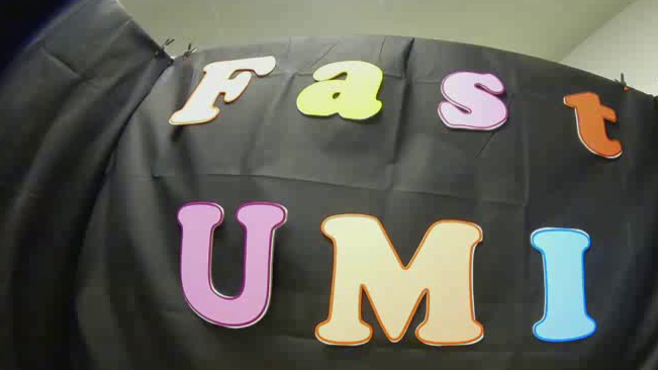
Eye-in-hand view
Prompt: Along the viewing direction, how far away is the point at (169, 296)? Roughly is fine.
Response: 68 centimeters

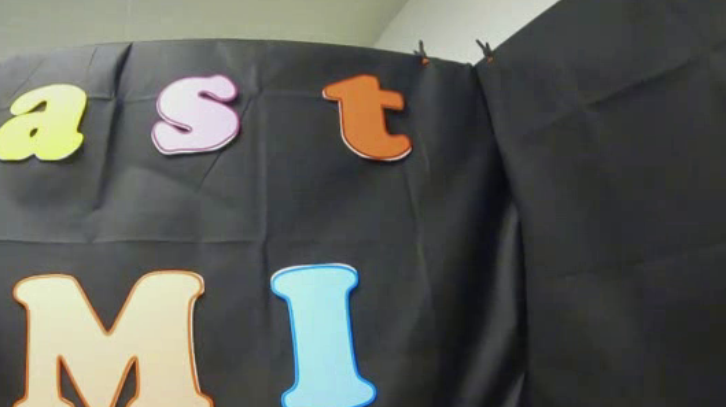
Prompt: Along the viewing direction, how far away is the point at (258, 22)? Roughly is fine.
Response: 229 centimeters

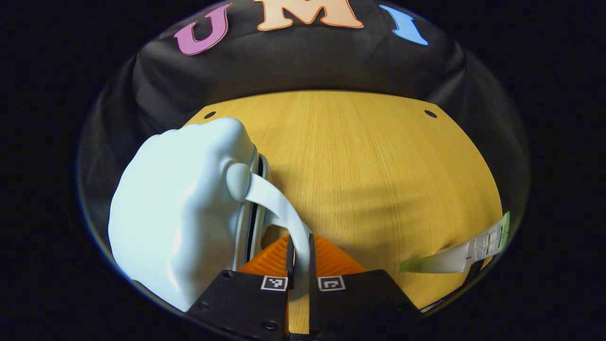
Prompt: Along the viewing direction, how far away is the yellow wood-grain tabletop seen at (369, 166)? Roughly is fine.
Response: 26 centimeters

